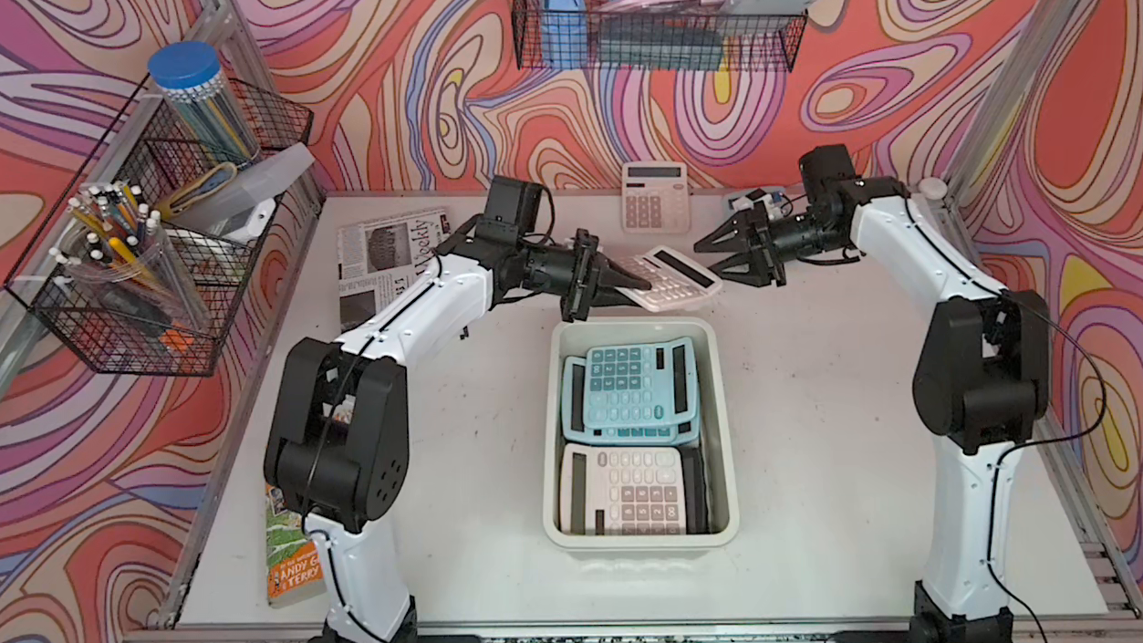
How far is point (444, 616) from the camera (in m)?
0.795
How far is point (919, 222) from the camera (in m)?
0.683
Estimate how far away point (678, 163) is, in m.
1.220
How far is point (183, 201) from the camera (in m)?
0.727
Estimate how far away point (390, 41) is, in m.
1.031
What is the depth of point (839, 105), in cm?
112.8
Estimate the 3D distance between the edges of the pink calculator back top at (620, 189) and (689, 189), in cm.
12.4
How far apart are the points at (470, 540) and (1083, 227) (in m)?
0.935
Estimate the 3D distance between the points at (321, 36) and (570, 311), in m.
0.611
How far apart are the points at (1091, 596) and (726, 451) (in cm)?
49.4
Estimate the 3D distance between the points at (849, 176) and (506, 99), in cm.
57.6
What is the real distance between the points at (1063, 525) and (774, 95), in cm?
73.7
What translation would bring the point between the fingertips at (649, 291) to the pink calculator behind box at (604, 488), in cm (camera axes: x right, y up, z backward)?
-5.4, -23.4, 1.5
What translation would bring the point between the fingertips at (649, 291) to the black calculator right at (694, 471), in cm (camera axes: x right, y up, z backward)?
5.5, -21.9, 0.0
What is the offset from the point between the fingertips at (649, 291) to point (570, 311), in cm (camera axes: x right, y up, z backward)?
-9.3, -2.1, 3.9
